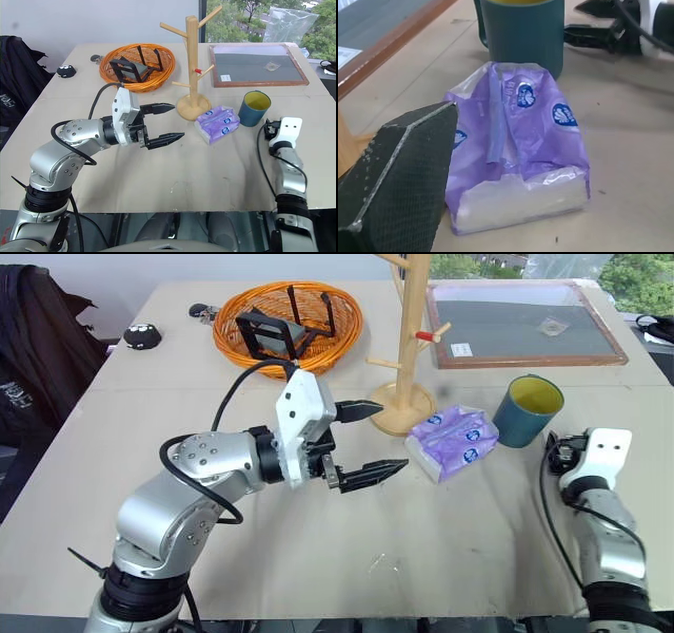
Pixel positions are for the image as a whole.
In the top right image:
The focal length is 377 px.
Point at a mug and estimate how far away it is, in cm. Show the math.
Location: (524, 22)
Opposite edges: (479, 22), (563, 25)
Size in pixels = √((563 − 479)² + (25 − 22)²) = 84 px
Physical size ≈ 7.8 cm
Depth = focal length × physical size ÷ size in pixels = 377 × 7.8 ÷ 84 = 35.0 cm
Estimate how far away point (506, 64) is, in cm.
32.2
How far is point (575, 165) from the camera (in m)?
0.25
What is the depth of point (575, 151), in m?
0.26
